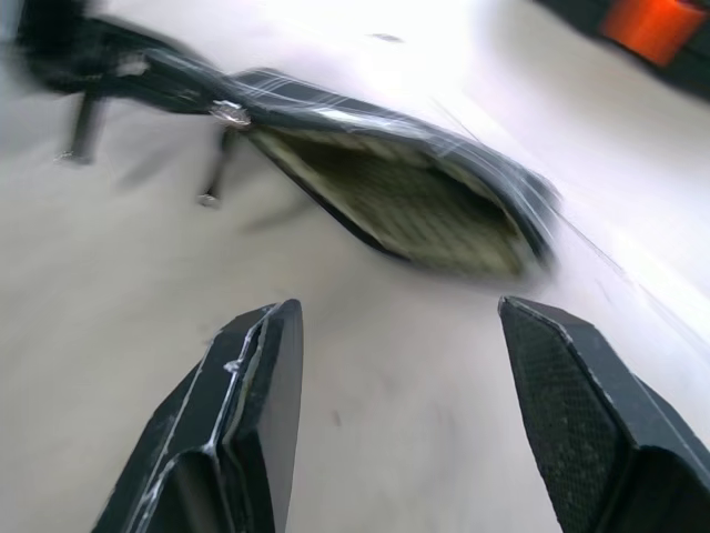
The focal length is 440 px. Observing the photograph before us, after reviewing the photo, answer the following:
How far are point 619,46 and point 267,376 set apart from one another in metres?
0.329

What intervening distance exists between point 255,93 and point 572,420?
0.628 feet

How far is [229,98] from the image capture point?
0.662ft

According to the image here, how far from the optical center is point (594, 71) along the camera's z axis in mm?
284

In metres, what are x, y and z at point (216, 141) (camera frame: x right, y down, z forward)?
(-0.076, -0.072, 0.251)

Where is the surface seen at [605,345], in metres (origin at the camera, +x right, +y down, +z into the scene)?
(0.042, 0.013, 0.071)

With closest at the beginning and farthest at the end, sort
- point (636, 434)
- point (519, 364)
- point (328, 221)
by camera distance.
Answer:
point (636, 434)
point (519, 364)
point (328, 221)

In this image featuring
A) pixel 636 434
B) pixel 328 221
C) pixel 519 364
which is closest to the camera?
pixel 636 434

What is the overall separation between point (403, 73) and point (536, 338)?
0.240 m

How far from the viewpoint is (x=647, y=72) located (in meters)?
0.282

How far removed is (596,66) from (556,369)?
0.948 ft

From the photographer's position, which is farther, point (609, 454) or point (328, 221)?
point (328, 221)

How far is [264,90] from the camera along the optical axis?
0.694 feet

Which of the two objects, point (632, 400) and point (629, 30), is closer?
point (632, 400)

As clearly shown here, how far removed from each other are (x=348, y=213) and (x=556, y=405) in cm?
15.3

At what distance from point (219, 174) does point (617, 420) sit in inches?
8.87

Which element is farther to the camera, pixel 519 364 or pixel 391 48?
pixel 391 48

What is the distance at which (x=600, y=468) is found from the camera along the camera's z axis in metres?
0.062

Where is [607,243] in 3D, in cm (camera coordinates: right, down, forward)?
(13.7, -1.2, 23.1)

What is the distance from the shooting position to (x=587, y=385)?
0.212 ft

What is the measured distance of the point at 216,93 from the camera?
0.663 feet

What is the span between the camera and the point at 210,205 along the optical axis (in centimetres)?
23.6

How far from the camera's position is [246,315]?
8.1cm
